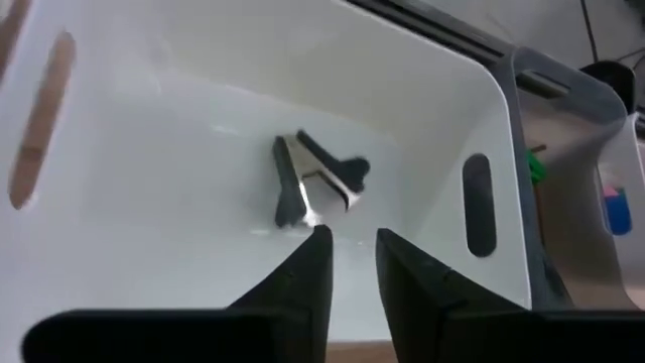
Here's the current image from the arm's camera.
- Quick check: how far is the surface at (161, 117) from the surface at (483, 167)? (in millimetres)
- Somewhere around 190 mm.
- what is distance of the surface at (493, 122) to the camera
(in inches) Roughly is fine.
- 7 in from the camera.
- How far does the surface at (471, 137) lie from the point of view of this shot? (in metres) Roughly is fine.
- Depth: 0.20 m.
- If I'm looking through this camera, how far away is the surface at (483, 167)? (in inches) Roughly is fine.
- About 7 in from the camera.
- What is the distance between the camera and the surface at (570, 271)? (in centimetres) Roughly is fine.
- Approximately 28 cm.
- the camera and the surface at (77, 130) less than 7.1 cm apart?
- No
